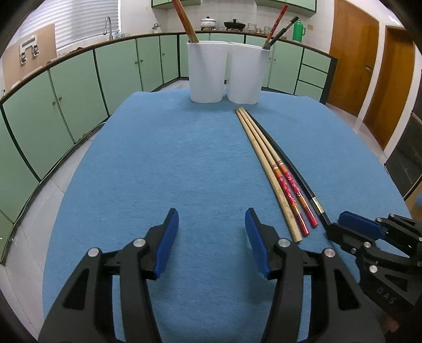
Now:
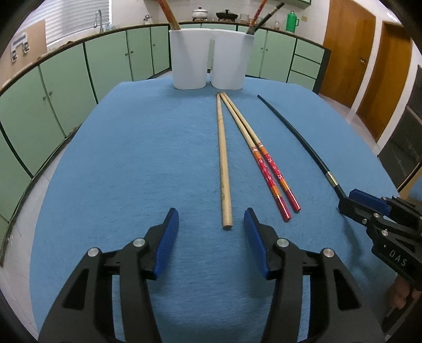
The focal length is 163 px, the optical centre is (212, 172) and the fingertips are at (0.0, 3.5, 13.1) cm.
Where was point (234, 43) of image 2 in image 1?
[250, 58]
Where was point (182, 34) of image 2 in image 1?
[201, 47]
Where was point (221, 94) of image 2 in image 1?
[239, 109]
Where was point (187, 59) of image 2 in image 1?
[204, 72]
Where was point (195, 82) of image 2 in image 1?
[212, 96]
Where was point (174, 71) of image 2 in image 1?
[192, 84]
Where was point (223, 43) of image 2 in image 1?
[240, 57]
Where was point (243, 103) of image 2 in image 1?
[261, 118]
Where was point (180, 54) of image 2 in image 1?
[198, 67]
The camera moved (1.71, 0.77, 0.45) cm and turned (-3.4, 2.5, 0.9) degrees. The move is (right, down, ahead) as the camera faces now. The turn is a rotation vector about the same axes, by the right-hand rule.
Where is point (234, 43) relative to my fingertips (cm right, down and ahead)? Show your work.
Match in image 1: (250, 58)
Lens distortion: too large to triangulate
Estimated depth ≈ 21.0 cm
Right of the camera ≈ 3.7 cm
Down from the camera ≈ -21.9 cm
Offset = (right, down, depth) − fingertips = (3.7, -21.9, 21.0) − (0.0, 3.5, 13.1) = (3.7, -25.4, 7.9) cm
Between the fingers? no
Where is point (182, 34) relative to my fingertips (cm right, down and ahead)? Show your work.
Match in image 1: (201, 47)
Lens distortion: too large to triangulate
Estimated depth ≈ 18.6 cm
Right of the camera ≈ -4.7 cm
Down from the camera ≈ -22.0 cm
Offset = (right, down, depth) − fingertips = (-4.7, -22.0, 18.6) − (0.0, 3.5, 13.1) = (-4.7, -25.5, 5.5) cm
Between the fingers? no
